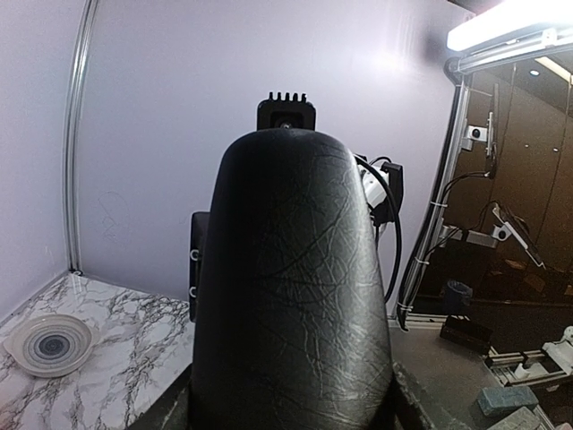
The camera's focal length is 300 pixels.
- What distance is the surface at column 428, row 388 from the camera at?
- I'd say 56.4 centimetres.
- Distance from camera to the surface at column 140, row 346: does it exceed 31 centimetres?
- Yes.
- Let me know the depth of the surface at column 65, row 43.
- It's roughly 55.3 centimetres from the lens.
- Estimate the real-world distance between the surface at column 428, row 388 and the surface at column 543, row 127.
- Approximately 317.1 centimetres.
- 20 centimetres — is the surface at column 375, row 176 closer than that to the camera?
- No.
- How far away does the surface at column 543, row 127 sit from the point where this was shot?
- Estimated at 228.3 centimetres.
